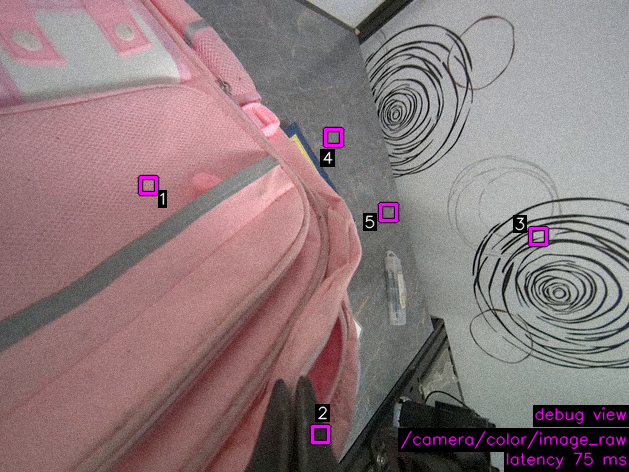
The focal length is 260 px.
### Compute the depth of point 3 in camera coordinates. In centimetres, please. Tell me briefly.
Close to 57.2 centimeters.

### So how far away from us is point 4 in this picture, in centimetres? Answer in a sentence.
That's 50.8 centimeters.

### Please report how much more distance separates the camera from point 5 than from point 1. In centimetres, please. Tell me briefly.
Roughly 45.0 centimeters.

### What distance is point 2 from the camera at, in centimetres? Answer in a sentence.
I'd estimate 6.6 centimeters.

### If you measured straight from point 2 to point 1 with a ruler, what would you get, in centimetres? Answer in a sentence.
It's about 16.7 centimeters.

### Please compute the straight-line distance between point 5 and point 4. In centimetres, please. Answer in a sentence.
I get 20.9 centimeters.

